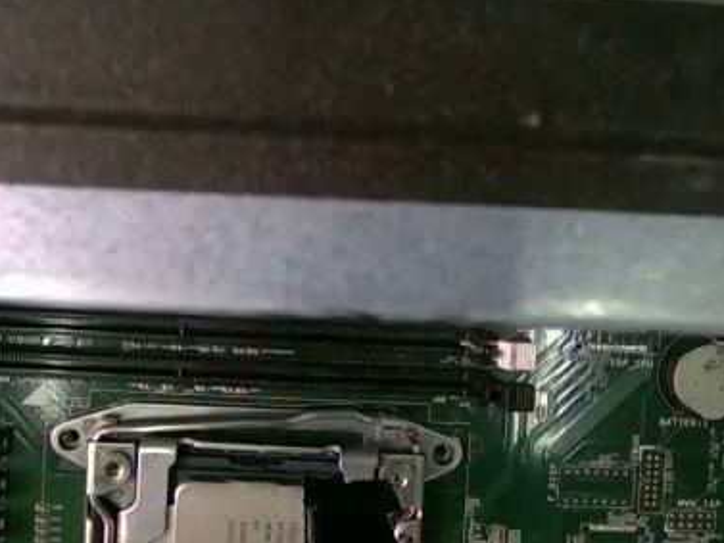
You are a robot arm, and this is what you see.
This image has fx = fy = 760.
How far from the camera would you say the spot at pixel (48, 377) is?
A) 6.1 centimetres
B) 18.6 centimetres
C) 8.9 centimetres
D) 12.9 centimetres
B
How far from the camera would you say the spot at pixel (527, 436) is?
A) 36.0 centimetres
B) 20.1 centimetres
B
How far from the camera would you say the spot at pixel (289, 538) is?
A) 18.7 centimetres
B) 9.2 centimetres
A
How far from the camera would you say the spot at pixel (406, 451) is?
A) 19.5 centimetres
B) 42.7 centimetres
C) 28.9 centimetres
A
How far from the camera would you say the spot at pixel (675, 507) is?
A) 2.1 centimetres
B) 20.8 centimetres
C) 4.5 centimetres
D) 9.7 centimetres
B
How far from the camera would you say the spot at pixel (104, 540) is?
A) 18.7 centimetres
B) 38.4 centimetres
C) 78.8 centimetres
A
